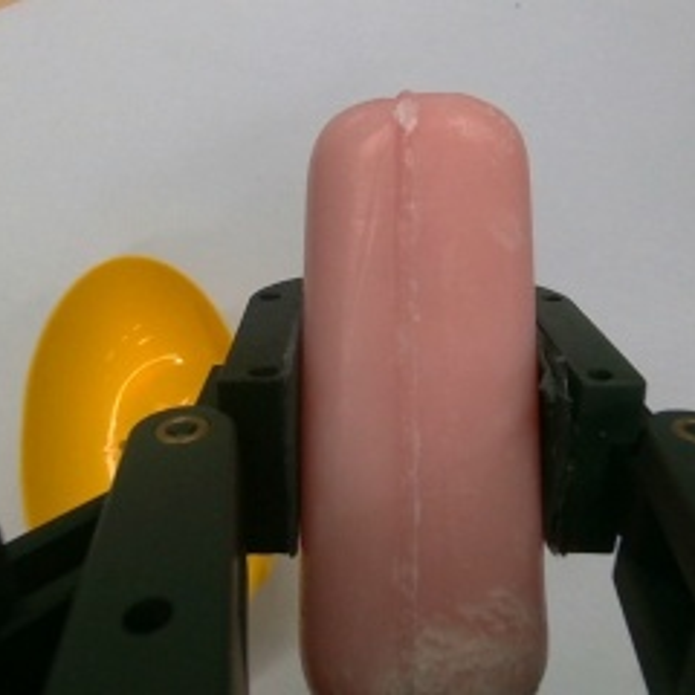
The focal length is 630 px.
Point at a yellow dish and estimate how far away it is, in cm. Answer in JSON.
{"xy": [131, 346], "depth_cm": 21.8}
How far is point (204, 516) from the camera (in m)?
0.061
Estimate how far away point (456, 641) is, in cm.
6.9
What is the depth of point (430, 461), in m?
0.072
